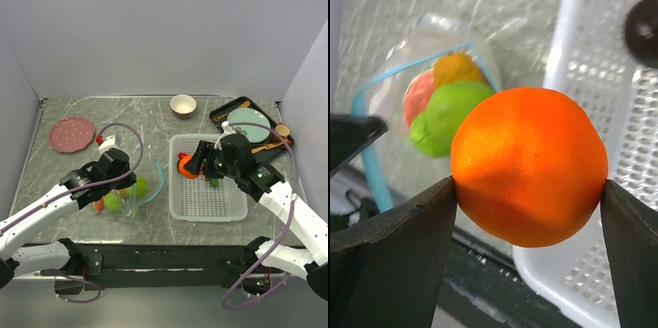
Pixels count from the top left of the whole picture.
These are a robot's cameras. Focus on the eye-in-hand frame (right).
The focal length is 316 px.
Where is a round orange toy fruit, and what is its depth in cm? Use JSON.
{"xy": [529, 157], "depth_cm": 12.6}
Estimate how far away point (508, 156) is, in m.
0.13
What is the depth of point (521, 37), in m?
0.40
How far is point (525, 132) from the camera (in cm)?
12.7
